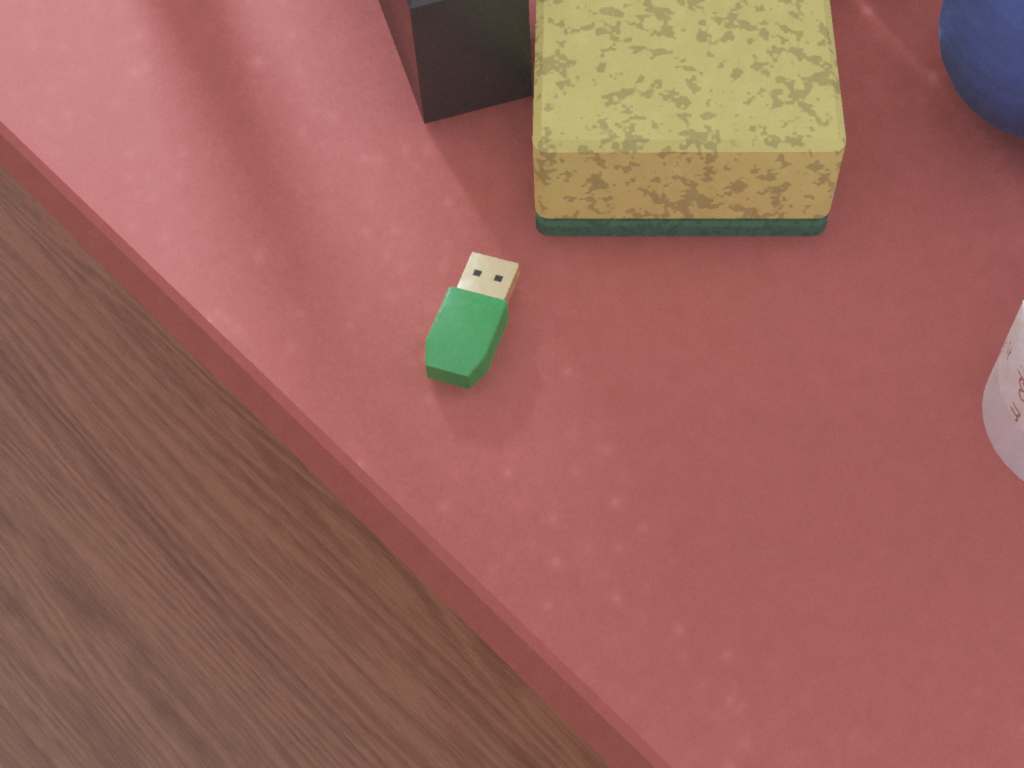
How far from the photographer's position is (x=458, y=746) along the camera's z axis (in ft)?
3.08

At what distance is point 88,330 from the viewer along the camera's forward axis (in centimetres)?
111.9

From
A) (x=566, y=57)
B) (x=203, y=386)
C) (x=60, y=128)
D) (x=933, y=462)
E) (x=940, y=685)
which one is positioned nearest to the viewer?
(x=940, y=685)

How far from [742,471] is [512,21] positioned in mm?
124

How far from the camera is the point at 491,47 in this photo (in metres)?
0.36

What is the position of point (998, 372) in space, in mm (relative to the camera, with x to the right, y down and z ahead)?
(105, -2, 318)

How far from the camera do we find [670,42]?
34.6 centimetres

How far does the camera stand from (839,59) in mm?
388

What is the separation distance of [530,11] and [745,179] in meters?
0.10

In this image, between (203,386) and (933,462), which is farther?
(203,386)

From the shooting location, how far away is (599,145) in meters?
0.33

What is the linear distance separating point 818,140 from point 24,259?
0.94 meters

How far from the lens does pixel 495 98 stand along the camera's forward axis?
38.0 cm

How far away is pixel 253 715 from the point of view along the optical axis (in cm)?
95.5

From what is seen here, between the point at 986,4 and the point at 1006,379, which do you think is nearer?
the point at 1006,379

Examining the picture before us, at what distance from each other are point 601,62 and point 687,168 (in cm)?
3.3

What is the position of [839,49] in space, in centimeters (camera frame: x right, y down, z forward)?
(8.7, -8.9, 39.0)

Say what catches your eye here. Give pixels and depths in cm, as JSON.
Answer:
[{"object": "plug", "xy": [471, 322], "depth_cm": 33.9}]
